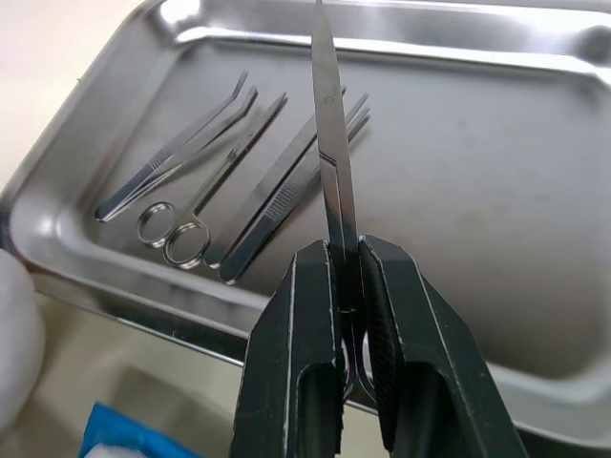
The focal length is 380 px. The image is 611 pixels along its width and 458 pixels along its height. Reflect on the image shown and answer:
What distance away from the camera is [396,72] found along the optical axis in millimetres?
230

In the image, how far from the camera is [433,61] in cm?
22.9

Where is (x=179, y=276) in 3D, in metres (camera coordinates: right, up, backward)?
(-0.063, -0.026, -0.188)

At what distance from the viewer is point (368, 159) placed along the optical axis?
0.668 ft

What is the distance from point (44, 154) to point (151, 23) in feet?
0.407

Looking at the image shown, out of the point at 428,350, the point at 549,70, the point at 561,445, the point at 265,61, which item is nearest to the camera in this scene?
the point at 428,350

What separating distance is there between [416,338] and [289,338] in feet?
0.070

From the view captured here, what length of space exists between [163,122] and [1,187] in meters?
0.121

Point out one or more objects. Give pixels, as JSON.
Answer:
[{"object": "metal tray", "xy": [496, 191]}]

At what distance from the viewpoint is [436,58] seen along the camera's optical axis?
0.229m

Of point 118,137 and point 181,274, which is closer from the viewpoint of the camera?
point 181,274

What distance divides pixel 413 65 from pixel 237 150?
0.121 metres

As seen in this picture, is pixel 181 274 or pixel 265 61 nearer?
pixel 181 274

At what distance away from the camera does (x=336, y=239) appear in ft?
0.313

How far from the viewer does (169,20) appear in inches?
10.40

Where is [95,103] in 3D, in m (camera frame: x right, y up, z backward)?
(-0.125, 0.073, -0.221)

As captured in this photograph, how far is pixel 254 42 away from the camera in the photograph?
0.270m

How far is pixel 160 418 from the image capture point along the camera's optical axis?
158 millimetres
